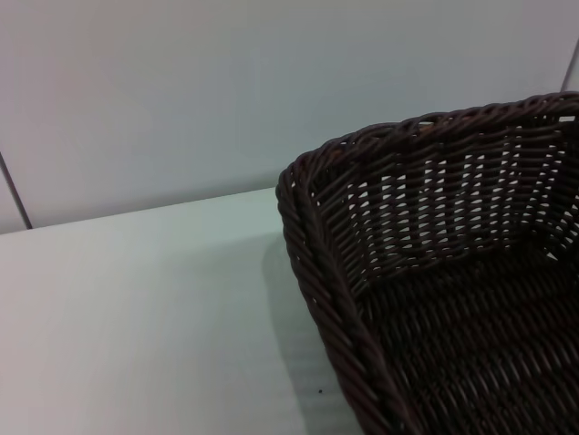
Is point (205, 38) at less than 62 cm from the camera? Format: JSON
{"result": true}
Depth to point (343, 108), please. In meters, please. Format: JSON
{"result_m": 0.39}
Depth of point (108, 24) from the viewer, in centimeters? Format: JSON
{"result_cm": 30}
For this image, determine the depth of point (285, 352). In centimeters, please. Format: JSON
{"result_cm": 30}
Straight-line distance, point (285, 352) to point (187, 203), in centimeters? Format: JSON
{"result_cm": 14}
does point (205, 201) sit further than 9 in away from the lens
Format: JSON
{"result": true}
